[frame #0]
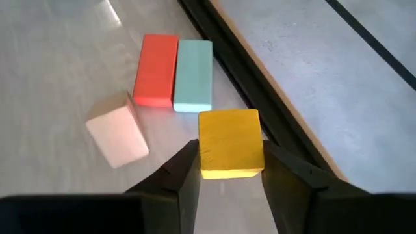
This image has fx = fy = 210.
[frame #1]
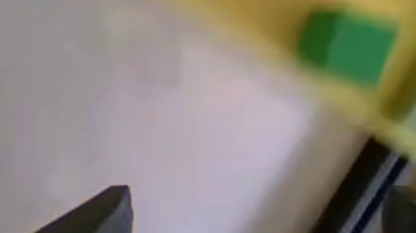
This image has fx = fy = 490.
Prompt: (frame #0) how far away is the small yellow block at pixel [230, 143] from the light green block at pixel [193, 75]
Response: 0.085 m

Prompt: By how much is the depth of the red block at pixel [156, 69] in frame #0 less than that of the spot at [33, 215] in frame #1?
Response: 0.052 m

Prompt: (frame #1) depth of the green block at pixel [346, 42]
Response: 0.210 m

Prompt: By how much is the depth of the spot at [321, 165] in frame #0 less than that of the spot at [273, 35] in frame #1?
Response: 0.087 m

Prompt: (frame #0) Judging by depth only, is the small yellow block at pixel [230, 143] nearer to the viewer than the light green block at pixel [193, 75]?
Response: yes

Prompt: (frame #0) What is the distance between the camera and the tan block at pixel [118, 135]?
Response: 0.149 m

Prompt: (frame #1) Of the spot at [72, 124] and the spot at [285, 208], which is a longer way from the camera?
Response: the spot at [285, 208]

